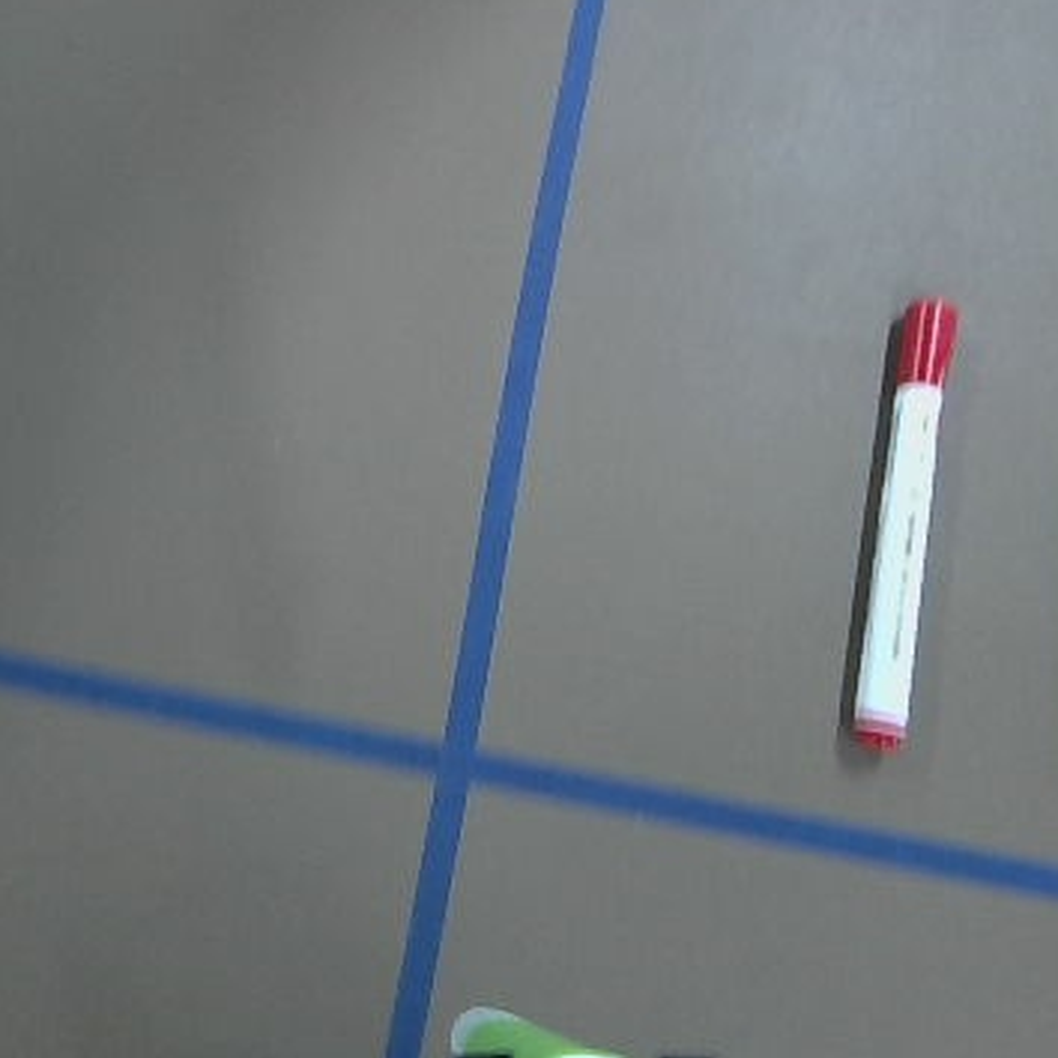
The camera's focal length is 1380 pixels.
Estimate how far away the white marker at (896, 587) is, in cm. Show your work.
Physical size ≈ 14.6 cm
Endpoints: (876, 748), (932, 301)
Apparent size = sqrt((932 - 876)^2 + (748 - 301)^2) = 450 px
Depth = focal length * physical size / apparent size = 1380 * 14.6 / 450 = 44.8 cm
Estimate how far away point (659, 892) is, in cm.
41.3
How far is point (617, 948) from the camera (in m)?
0.41
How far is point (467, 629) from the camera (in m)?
0.43
